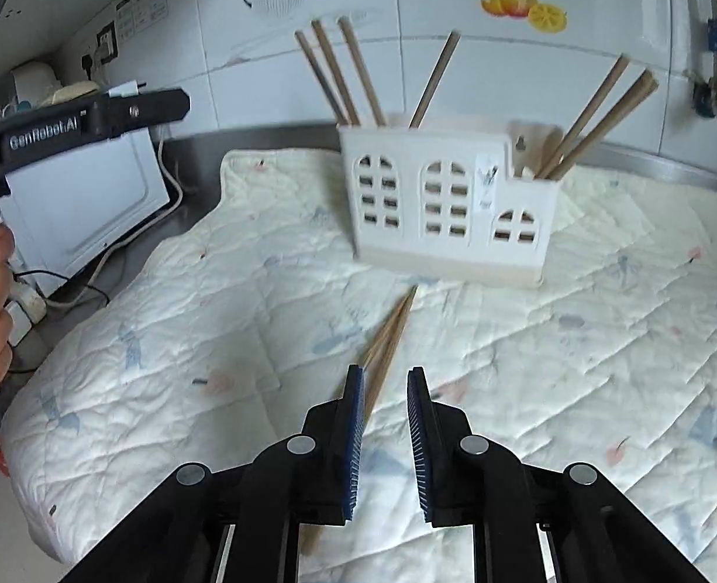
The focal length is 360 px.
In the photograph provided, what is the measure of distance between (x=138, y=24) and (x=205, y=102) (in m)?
0.258

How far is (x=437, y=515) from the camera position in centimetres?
6.5

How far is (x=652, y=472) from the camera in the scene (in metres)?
0.151

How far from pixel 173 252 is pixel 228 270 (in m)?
0.108

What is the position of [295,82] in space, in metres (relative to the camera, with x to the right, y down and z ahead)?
(-0.094, -0.296, 0.446)

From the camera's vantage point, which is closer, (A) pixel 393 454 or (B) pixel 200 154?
(A) pixel 393 454

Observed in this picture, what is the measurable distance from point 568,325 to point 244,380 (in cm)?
26.9

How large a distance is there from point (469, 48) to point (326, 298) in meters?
0.327

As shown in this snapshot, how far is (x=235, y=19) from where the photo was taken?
0.403 meters

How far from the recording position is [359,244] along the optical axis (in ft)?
1.194

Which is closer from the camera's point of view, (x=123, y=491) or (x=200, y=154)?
(x=123, y=491)

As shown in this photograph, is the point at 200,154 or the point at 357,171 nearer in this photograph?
the point at 357,171

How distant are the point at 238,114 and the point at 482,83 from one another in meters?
0.379

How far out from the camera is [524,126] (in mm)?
276

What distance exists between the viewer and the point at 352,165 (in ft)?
1.012

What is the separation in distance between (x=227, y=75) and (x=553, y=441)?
62.2 centimetres

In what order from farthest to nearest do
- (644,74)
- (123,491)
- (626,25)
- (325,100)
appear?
(325,100), (626,25), (123,491), (644,74)

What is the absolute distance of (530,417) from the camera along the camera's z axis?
0.688 ft

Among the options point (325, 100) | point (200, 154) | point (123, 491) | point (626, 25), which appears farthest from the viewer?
point (200, 154)

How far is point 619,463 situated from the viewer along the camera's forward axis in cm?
16.5

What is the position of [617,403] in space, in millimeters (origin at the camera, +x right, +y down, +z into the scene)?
(184, 82, 200)

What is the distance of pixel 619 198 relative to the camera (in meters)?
0.326

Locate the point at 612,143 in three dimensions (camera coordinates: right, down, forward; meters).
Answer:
(0.301, -0.177, 0.324)
